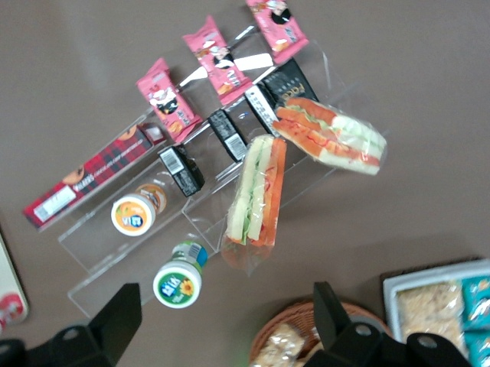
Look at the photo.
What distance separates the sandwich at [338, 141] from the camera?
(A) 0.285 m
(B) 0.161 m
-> A
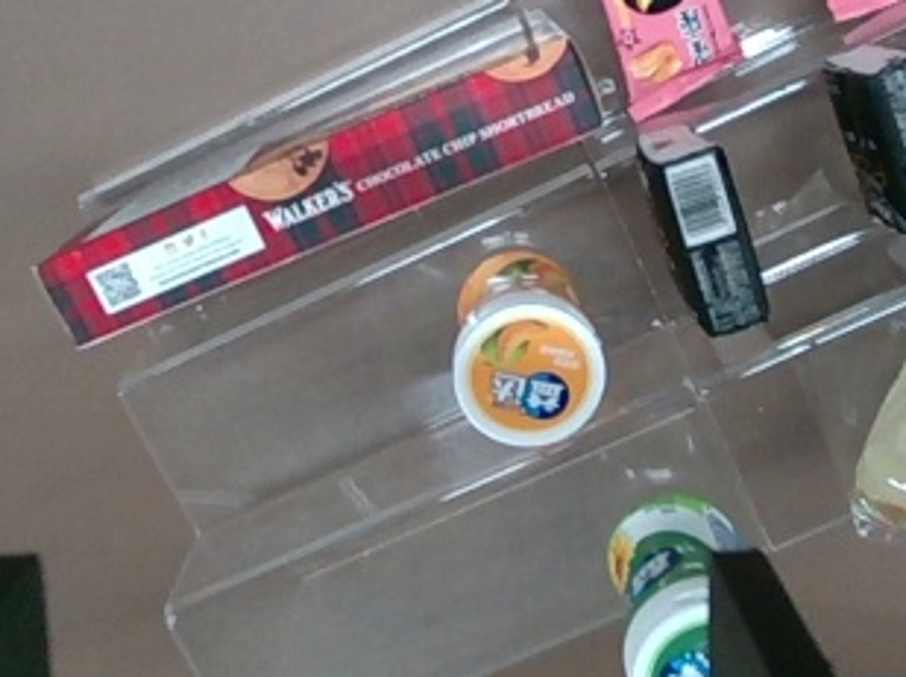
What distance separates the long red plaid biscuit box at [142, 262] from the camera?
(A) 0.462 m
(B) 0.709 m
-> A
